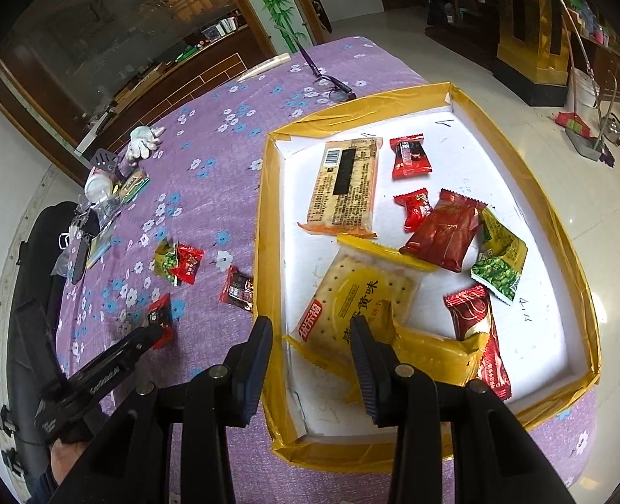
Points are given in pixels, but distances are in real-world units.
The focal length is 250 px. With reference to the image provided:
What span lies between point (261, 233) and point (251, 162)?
0.537ft

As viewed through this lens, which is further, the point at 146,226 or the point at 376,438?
the point at 146,226

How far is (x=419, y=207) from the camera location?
185mm

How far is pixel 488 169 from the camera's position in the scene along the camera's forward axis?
0.189 m

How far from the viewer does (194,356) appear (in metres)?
0.221

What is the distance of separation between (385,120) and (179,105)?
1.153m

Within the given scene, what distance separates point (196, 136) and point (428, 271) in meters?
0.481

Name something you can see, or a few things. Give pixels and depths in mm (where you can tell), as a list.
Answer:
- tan biscuit pack (347,186): 218 mm
- yellow-edged tray (554,227)
- green pea packet (499,260): 128 mm
- yellow cracker packet (355,305): 170 mm

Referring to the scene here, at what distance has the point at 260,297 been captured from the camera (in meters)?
0.182

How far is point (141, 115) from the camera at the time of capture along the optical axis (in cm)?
91.7

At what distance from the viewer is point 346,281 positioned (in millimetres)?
180

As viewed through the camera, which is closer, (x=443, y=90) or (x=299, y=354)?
(x=299, y=354)

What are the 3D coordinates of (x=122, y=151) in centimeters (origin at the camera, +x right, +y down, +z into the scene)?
(-60.7, -32.9, 60.4)

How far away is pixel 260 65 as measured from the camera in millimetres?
476

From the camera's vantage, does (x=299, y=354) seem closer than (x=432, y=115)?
Yes

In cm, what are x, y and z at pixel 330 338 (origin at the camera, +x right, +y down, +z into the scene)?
(1.4, 5.9, 16.6)

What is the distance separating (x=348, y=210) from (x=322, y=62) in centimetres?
41.6

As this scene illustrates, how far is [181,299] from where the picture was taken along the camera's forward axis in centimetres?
25.9
